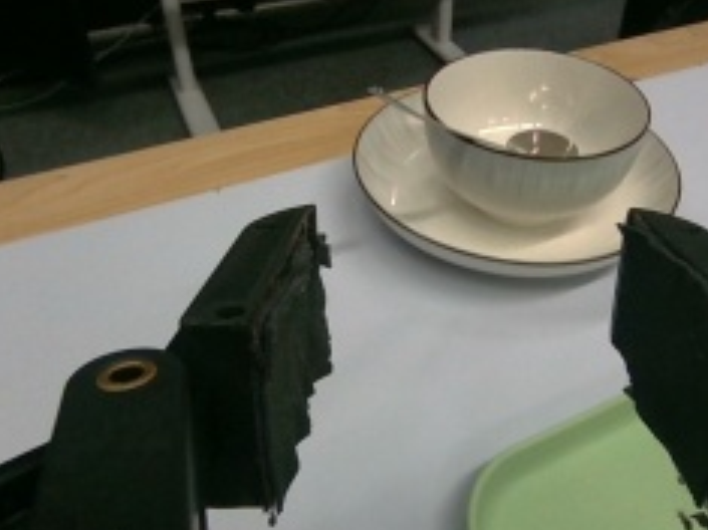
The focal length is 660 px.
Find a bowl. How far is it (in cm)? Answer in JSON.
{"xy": [504, 94], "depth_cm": 38.1}
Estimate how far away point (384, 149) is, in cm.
39.4
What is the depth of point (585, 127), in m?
0.369
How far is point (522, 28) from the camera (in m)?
2.109
